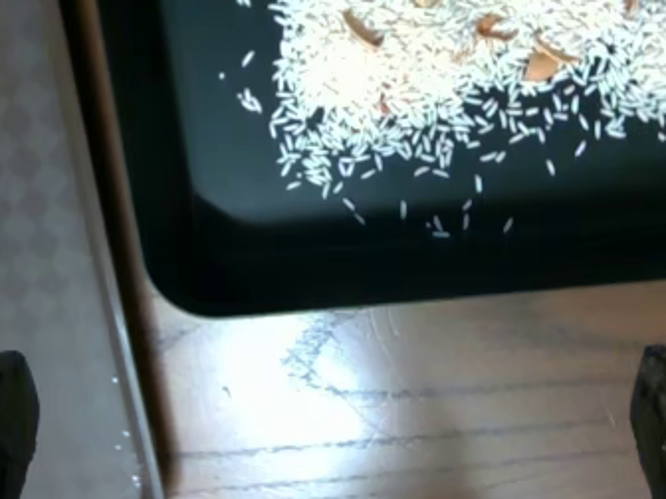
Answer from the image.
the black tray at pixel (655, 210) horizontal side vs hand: Right
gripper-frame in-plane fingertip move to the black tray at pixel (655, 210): 13.1 centimeters to the right and 4.8 centimeters down
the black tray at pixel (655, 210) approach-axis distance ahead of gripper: 15.3 centimeters
